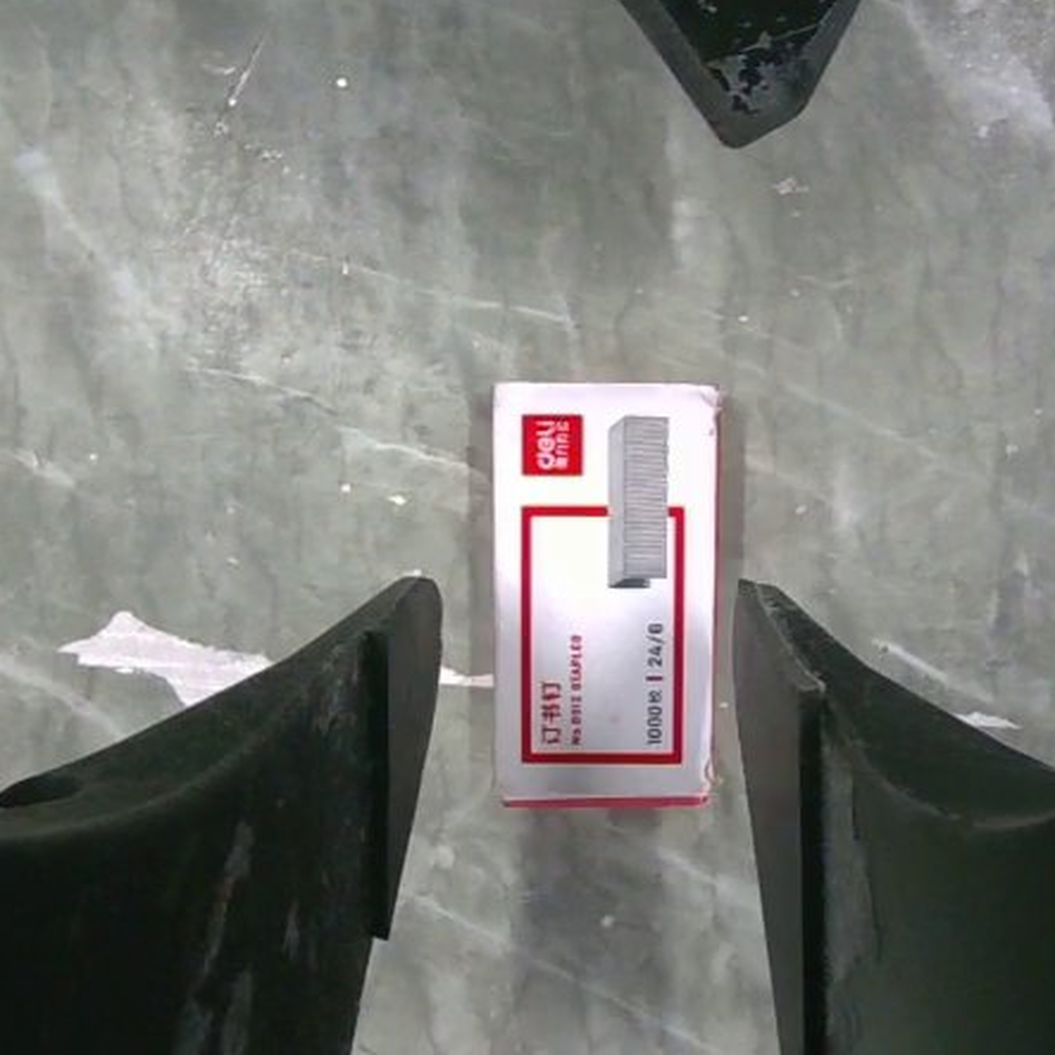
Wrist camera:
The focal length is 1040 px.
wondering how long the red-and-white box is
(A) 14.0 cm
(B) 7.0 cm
B
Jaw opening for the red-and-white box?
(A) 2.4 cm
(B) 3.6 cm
B
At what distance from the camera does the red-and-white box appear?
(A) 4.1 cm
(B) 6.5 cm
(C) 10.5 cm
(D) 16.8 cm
D
